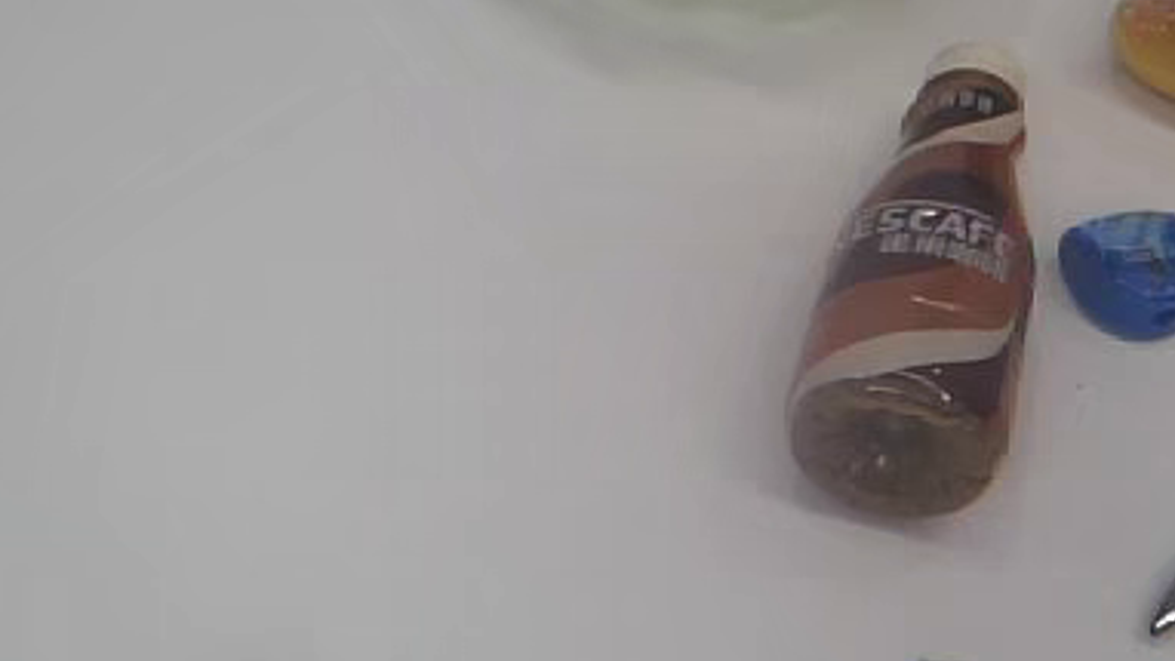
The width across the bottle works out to 54 millimetres.
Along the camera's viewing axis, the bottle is 392 millimetres out.
